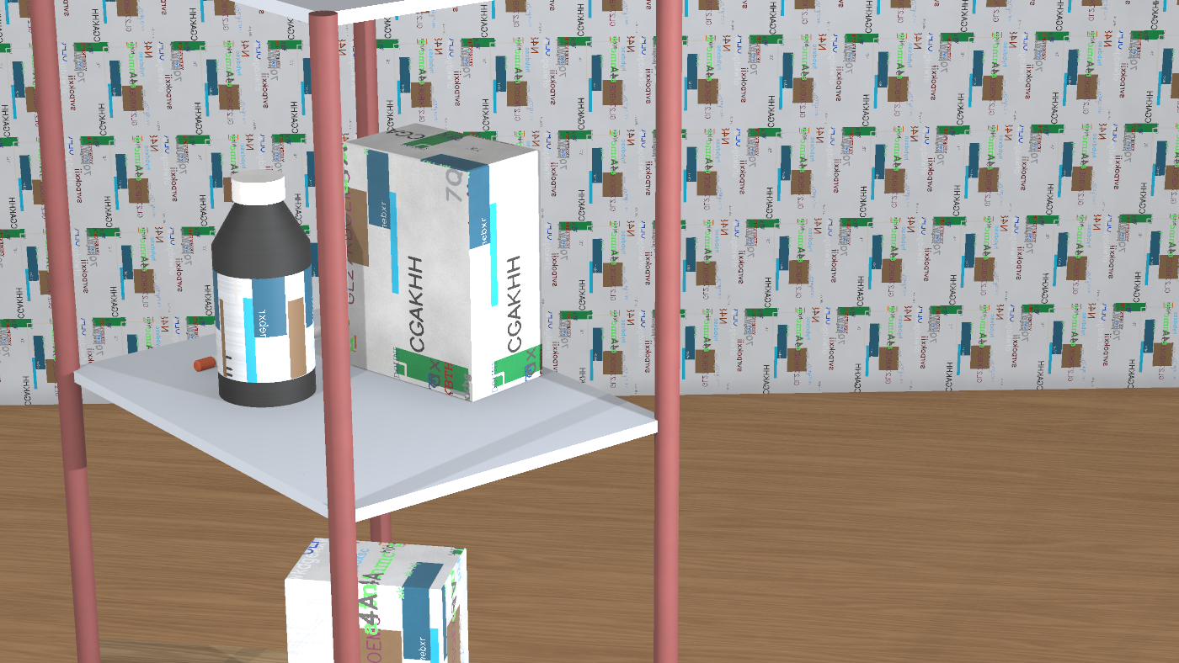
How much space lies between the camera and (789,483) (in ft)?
13.38

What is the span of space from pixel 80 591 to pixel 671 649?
370 millimetres

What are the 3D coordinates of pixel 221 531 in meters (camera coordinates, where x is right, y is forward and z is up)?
(-0.548, 3.907, -0.298)

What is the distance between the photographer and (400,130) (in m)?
1.55

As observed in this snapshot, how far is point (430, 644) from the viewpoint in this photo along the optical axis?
1.55 m

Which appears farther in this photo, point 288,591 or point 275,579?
point 275,579

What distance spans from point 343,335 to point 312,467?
0.12m

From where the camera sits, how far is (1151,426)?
430.5 cm

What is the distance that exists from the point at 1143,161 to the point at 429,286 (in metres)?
3.03

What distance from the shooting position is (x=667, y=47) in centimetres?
140.8

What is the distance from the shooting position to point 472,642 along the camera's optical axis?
3541mm

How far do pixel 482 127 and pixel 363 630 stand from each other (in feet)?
9.17

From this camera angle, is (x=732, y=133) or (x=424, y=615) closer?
(x=424, y=615)

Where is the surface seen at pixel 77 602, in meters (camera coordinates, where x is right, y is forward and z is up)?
(-0.314, 1.610, -0.166)

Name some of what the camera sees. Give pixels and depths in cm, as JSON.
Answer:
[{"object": "bottle", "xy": [263, 297], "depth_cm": 148.1}]

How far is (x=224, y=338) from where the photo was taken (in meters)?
1.50

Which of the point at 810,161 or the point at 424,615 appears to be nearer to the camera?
the point at 424,615

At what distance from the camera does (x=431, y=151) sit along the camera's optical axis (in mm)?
1505
